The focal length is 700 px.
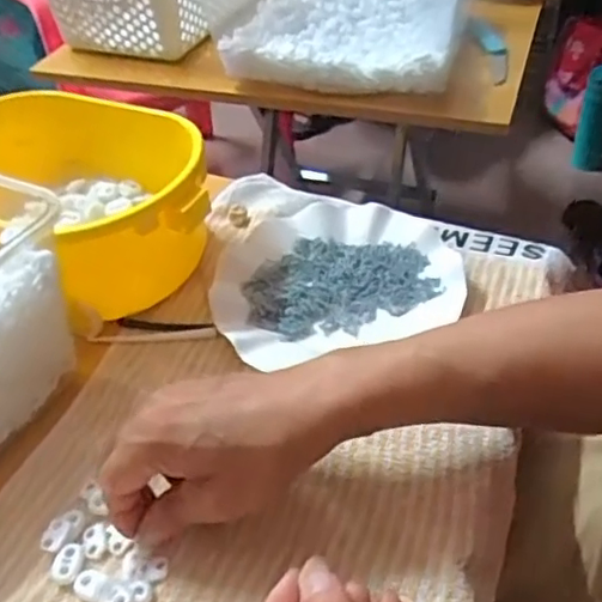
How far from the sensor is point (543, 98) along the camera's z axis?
1596mm

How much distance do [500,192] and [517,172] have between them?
0.067m

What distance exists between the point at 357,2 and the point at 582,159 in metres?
0.878

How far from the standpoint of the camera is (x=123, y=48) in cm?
89.6

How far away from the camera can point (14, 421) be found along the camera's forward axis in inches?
17.89

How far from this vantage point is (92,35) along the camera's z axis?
90.6 centimetres

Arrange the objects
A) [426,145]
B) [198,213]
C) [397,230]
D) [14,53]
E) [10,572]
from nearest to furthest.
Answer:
[10,572] < [198,213] < [397,230] < [14,53] < [426,145]

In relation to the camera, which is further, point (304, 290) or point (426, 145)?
point (426, 145)

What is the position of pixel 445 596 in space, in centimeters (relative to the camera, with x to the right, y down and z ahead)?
(7.5, 15.3, 36.3)

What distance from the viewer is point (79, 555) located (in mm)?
397

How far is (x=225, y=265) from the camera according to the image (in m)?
0.542

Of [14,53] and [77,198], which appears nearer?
[77,198]

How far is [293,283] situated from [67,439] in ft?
0.633

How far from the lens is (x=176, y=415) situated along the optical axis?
355 millimetres

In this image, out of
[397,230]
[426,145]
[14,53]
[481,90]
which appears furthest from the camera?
[426,145]

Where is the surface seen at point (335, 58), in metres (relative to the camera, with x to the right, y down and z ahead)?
(0.039, -0.268, 0.765)

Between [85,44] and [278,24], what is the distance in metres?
0.263

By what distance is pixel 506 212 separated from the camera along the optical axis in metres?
1.657

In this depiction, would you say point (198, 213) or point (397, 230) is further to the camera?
point (397, 230)

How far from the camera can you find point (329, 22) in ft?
2.860

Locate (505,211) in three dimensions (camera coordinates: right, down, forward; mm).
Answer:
(492, -216, 1654)

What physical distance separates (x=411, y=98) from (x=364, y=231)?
0.294 metres

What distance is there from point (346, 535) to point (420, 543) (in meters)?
0.041
